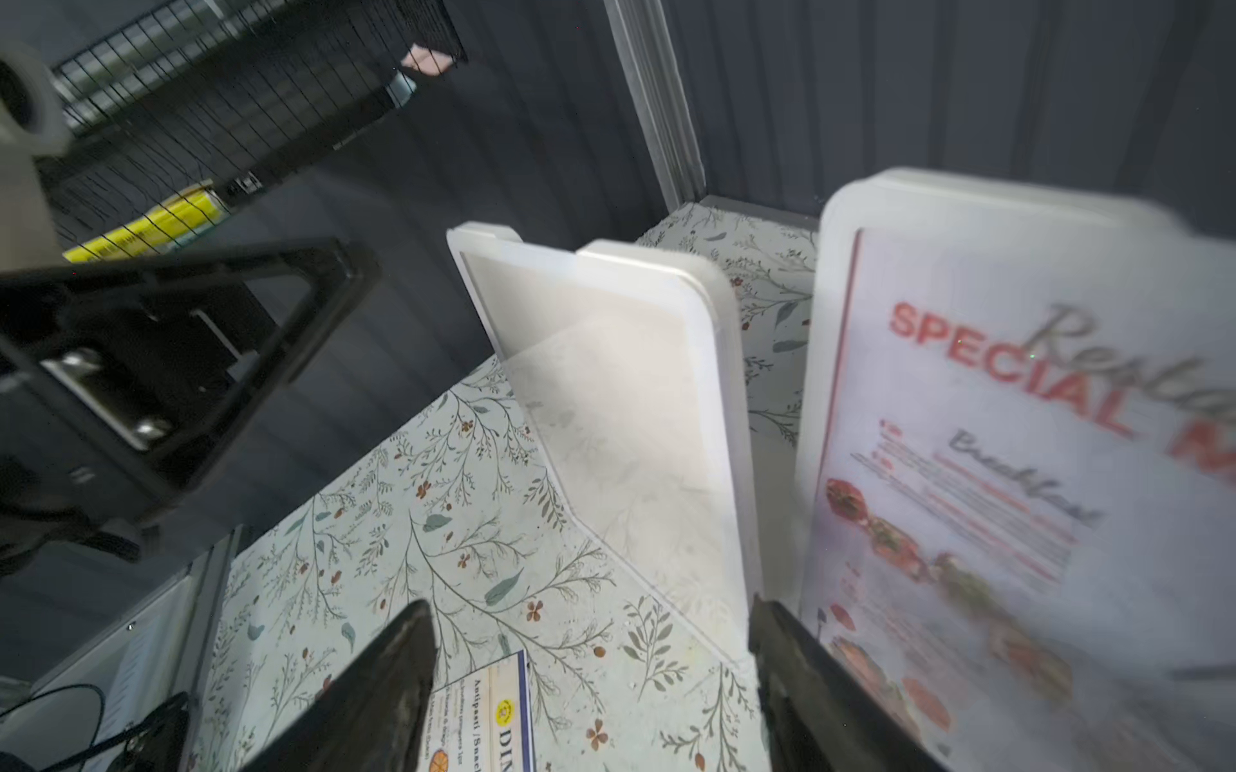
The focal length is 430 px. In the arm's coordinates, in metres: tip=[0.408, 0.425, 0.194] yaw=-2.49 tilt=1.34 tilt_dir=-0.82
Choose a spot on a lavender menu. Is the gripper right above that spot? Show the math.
Lavender menu: at (1004, 468)
Where the gripper would land: below the image
Error right in the image ≈ 0.092 m
Error up in the image ≈ 0.023 m
Image right, in the arm's axes = (cos(yaw), sin(yaw)) = (cos(-2.49), sin(-2.49)) = (-0.795, -0.606)
Image up, in the arm's axes = (-sin(yaw), cos(yaw)) = (0.606, -0.795)
Move = error right × image right + error up × image up = 0.092 × (-0.795, -0.606) + 0.023 × (0.606, -0.795) = (-0.059, -0.074) m
Goal = tip + move = (0.408, 0.425) + (-0.059, -0.074) = (0.349, 0.351) m
Length of the move = √((-0.059)² + (-0.074)²) = 0.095 m
Lined up (within 0.02 m)? 0.095 ≥ 0.02, so no
